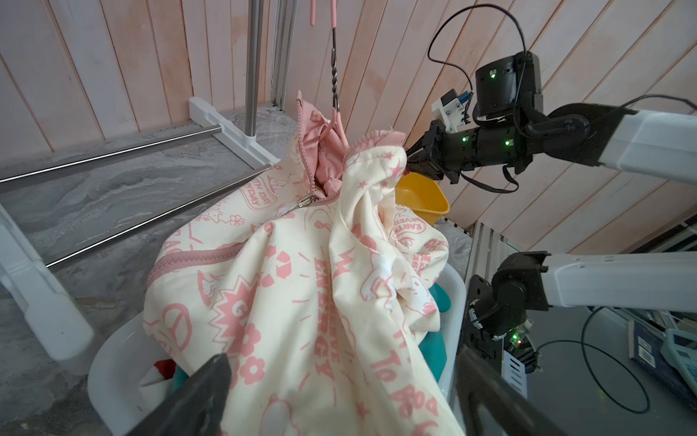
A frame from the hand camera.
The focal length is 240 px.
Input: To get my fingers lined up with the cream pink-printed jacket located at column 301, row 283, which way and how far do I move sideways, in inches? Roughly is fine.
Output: Left: 1 inch.
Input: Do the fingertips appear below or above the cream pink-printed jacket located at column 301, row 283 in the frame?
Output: In the frame, the fingertips are below the cream pink-printed jacket located at column 301, row 283.
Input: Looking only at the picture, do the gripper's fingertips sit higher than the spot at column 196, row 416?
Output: Yes.
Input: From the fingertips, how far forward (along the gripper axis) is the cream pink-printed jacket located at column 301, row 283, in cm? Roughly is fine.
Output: Approx. 6 centimeters.
